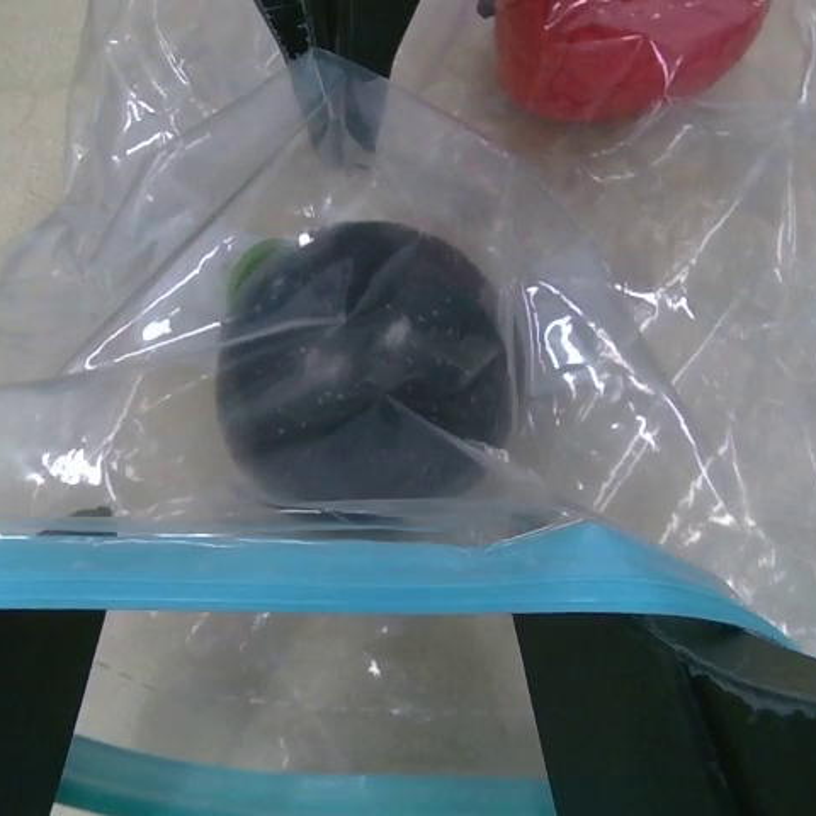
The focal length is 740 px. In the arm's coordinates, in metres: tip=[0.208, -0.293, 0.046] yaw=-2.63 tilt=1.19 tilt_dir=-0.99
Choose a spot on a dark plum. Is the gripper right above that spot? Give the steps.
Dark plum: at (362, 374)
Where the gripper would land: (309, 533)
Gap right in the image ~ 0.012 m
Gap up in the image ~ 0.030 m
Image right, in the arm's axes = (cos(yaw), sin(yaw)) = (cos(-2.63), sin(-2.63)) = (-0.872, -0.490)
Image up, in the arm's axes = (-sin(yaw), cos(yaw)) = (0.490, -0.872)
Move = gap right * image right + gap up * image up = 0.012 * (-0.872, -0.490) + 0.030 * (0.490, -0.872) = (0.004, -0.032) m
Goal = tip + move = (0.208, -0.293) + (0.004, -0.032) = (0.212, -0.325) m
Length of the move = sqrt(0.004**2 + (-0.032)**2) = 0.032 m
Lined up (within 0.02 m)? 0.032 >= 0.02, so no
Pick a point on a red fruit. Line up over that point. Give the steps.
Red fruit: at (602, 58)
Where the gripper would land: (309, 533)
Gap right in the image ~ 0.069 m
Gap up in the image ~ 0.114 m
Image right, in the arm's axes = (cos(yaw), sin(yaw)) = (cos(-2.63), sin(-2.63)) = (-0.872, -0.490)
Image up, in the arm's axes = (-sin(yaw), cos(yaw)) = (0.490, -0.872)
Move = gap right * image right + gap up * image up = 0.069 * (-0.872, -0.490) + 0.114 * (0.490, -0.872) = (-0.004, -0.133) m
Goal = tip + move = (0.208, -0.293) + (-0.004, -0.133) = (0.204, -0.426) m
Length of the move = sqrt((-0.004)**2 + (-0.133)**2) = 0.133 m
Lined up before moving (within 0.02 m)? 0.133 >= 0.02, so no
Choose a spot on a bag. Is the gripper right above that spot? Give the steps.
Bag: at (407, 344)
Where the gripper would land: (309, 533)
Gap right in the image ~ 0.021 m
Gap up in the image ~ 0.036 m
Image right, in the arm's axes = (cos(yaw), sin(yaw)) = (cos(-2.63), sin(-2.63)) = (-0.872, -0.490)
Image up, in the arm's axes = (-sin(yaw), cos(yaw)) = (0.490, -0.872)
Move = gap right * image right + gap up * image up = 0.021 * (-0.872, -0.490) + 0.036 * (0.490, -0.872) = (-0.001, -0.042) m
Goal = tip + move = (0.208, -0.293) + (-0.001, -0.042) = (0.207, -0.335) m
Length of the move = sqrt((-0.001)**2 + (-0.042)**2) = 0.042 m
Lined up (within 0.02 m)? 0.042 >= 0.02, so no
